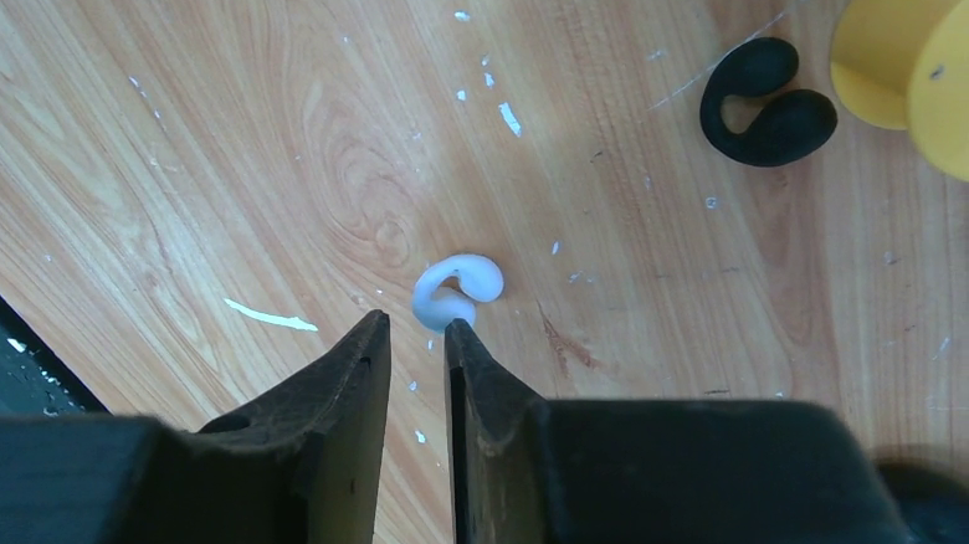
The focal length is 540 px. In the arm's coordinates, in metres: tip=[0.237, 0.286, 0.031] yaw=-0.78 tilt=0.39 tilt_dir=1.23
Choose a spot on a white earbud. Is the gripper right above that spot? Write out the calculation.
White earbud: pixel (456, 290)
Spot straight below the gripper: (424, 298)
Error right in the picture ~ 0.009 m
Error up in the picture ~ 0.002 m
Picture right, in the arm's axes = (cos(yaw), sin(yaw)) = (cos(-0.78), sin(-0.78)) = (0.711, -0.703)
Picture up, in the arm's axes = (-sin(yaw), cos(yaw)) = (0.703, 0.711)
Move = error right * picture right + error up * picture up = 0.009 * (0.711, -0.703) + 0.002 * (0.703, 0.711) = (0.008, -0.005) m
Target = tip + move = (0.237, 0.286) + (0.008, -0.005) = (0.245, 0.281) m
Distance to move = sqrt(0.008**2 + (-0.005)**2) = 0.009 m
Lined up (within 0.02 m)? 0.009 < 0.02, so yes
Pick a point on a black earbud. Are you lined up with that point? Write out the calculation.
Black earbud: pixel (765, 102)
Spot straight below the gripper: (424, 298)
Error right in the picture ~ 0.078 m
Error up in the picture ~ 0.062 m
Picture right, in the arm's axes = (cos(yaw), sin(yaw)) = (cos(-0.78), sin(-0.78)) = (0.711, -0.703)
Picture up, in the arm's axes = (-sin(yaw), cos(yaw)) = (0.703, 0.711)
Move = error right * picture right + error up * picture up = 0.078 * (0.711, -0.703) + 0.062 * (0.703, 0.711) = (0.099, -0.011) m
Target = tip + move = (0.237, 0.286) + (0.099, -0.011) = (0.336, 0.275) m
Distance to move = sqrt(0.099**2 + (-0.011)**2) = 0.100 m
Lined up (within 0.02 m)? 0.100 >= 0.02, so no
